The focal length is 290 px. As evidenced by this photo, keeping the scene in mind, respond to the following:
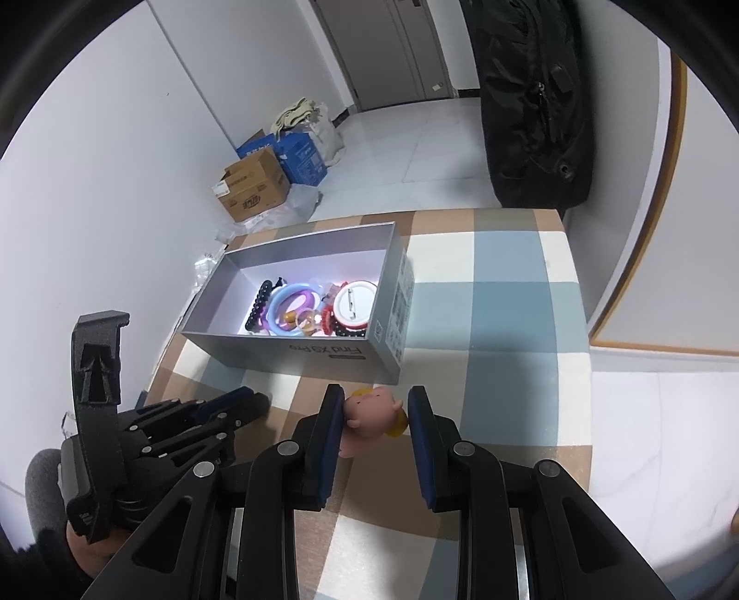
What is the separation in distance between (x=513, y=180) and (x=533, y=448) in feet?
1.294

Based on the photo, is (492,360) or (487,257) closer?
(492,360)

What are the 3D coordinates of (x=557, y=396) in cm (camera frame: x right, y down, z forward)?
(11.4, 4.9, 15.1)

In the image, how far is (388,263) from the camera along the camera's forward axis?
17.8 cm

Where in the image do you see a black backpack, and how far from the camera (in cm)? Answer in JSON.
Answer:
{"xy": [536, 102], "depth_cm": 23.6}

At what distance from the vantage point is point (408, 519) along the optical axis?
0.457 ft

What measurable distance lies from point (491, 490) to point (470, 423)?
11.2 centimetres

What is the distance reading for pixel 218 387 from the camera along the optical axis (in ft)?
0.799

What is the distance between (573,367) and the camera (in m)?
0.156

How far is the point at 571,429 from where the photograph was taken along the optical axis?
5.34 inches

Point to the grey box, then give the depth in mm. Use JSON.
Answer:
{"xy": [296, 351], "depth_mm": 176}

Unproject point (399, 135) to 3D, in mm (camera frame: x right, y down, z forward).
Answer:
(131, -1122, 1463)

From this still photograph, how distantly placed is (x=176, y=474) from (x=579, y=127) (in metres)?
0.520

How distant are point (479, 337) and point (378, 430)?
11.9cm

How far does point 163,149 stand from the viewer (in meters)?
0.738

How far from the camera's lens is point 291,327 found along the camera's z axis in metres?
0.247

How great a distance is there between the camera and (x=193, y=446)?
0.432 feet

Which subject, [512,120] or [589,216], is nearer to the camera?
[512,120]

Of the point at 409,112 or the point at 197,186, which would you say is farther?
the point at 409,112
